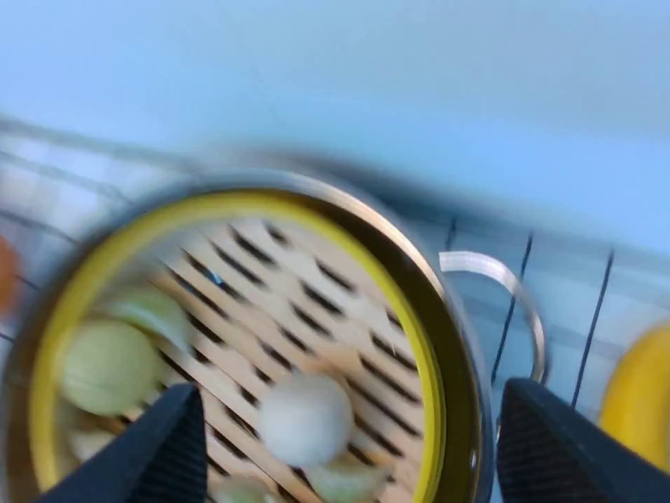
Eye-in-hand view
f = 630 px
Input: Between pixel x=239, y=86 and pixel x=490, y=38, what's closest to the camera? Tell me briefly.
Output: Looking at pixel x=239, y=86 and pixel x=490, y=38, the camera sits closer to pixel x=490, y=38.
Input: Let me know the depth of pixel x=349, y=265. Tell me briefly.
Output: The camera is separated from pixel x=349, y=265 by 31.7 centimeters.
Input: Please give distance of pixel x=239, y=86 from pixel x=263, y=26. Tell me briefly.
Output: As the crow flies, pixel x=239, y=86 to pixel x=263, y=26 is 6.5 centimeters.
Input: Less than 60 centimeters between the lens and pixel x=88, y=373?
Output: yes
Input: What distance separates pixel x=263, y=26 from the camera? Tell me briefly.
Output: Looking through the camera, pixel x=263, y=26 is about 27.3 centimeters away.
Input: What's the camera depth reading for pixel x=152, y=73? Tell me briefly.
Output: Pixel x=152, y=73 has a depth from the camera of 34.7 centimeters.
